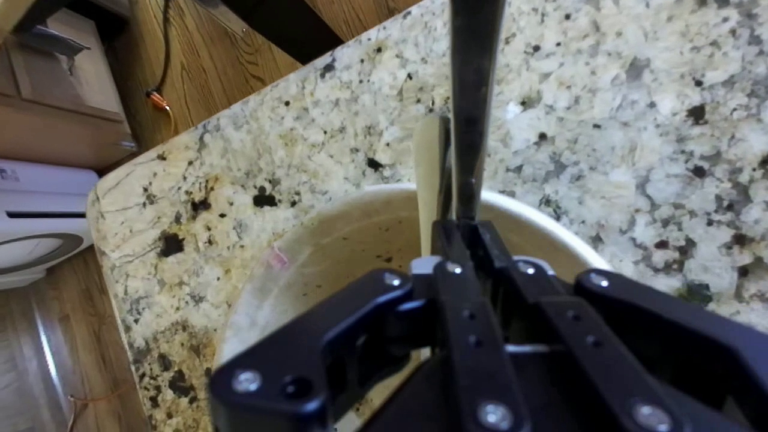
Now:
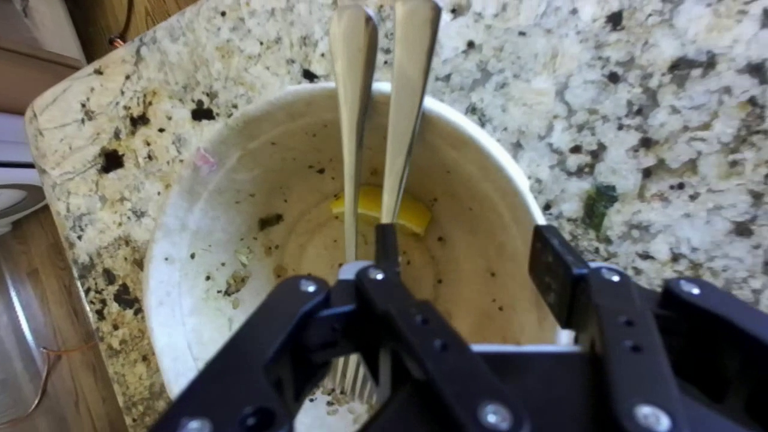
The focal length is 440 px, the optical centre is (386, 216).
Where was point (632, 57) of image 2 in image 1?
[718, 152]
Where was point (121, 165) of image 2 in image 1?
[181, 249]
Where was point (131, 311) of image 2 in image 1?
[186, 399]
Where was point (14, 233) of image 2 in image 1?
[47, 279]
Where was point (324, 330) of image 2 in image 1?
on the gripper
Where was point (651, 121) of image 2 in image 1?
[744, 217]
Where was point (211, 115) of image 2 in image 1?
[273, 201]
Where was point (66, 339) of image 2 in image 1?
[93, 387]
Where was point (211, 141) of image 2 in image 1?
[284, 239]
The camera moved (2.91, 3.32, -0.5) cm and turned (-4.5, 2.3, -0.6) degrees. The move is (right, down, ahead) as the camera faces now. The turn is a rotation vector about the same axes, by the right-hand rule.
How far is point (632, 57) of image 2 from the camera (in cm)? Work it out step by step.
Match in image 1: (718, 152)
Lens distortion: small
Without the rotation = (718, 152) rotated by (4.5, -2.3, 0.6) degrees = (696, 122)
Parallax in y = 122 - 57 = 65 px
Pixels from centre = 122 - 216 = -94 px
Depth = (focal length × move down - pixels from centre × move ahead) / parallax = (440 × 3.32 - (-94) × (-0.5)) / 65 = (1460.8 - 47) / 65 = 1413.8 / 65 = 21.8 cm
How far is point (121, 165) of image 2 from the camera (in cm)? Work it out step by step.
Match in image 1: (181, 249)
Lens distortion: small
Without the rotation = (181, 249) rotated by (4.5, -2.3, 0.6) degrees = (159, 212)
Parallax in y = 212 - 165 = 47 px
Pixels from centre = 212 - 216 = -4 px
Depth = (focal length × move down - pixels from centre × move ahead) / parallax = (440 × 3.32 - (-4) × (-0.5)) / 47 = (1460.8 - 2) / 47 = 1458.8 / 47 = 31.0 cm
